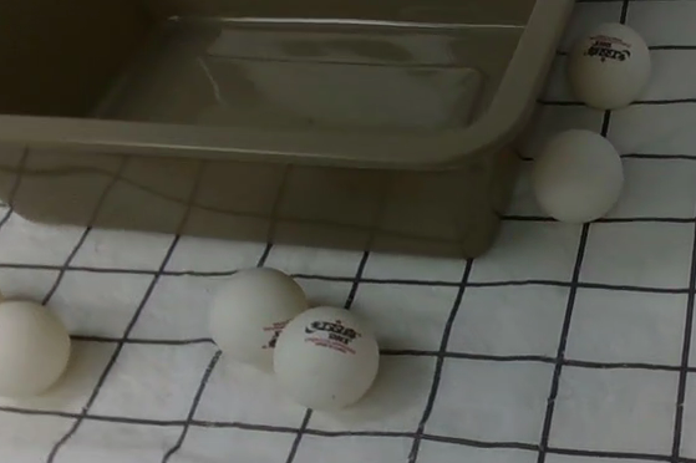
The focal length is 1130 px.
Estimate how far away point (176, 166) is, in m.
0.463
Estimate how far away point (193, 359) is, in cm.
47.2
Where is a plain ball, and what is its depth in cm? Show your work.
Location: (577, 173)
Opposite edges: (577, 130), (577, 222)
Size in pixels = 222 - 130 = 92 px
Physical size ~ 3.9 cm
Depth = focal length * physical size / size in pixels = 1130 * 3.9 / 92 = 47.9 cm
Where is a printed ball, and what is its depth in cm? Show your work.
Location: (328, 351)
Opposite edges: (274, 357), (379, 357)
Size in pixels = 379 - 274 = 105 px
Physical size ~ 3.9 cm
Depth = focal length * physical size / size in pixels = 1130 * 3.9 / 105 = 42.0 cm
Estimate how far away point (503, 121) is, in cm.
40.7
